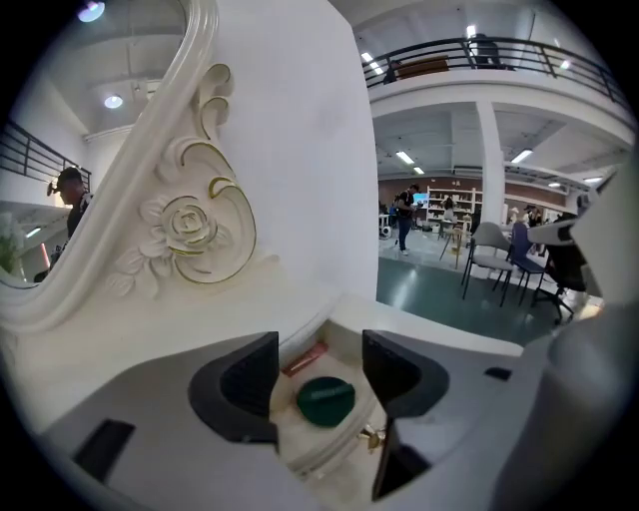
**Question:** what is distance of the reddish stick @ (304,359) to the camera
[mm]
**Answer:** 164

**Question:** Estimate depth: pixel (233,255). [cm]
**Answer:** 18.3

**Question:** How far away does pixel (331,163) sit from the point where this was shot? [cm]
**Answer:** 35.6

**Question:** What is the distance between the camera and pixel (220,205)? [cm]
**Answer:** 16.2

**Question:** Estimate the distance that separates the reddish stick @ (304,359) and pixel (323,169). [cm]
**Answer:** 38.4

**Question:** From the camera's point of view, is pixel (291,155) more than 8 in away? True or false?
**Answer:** True.

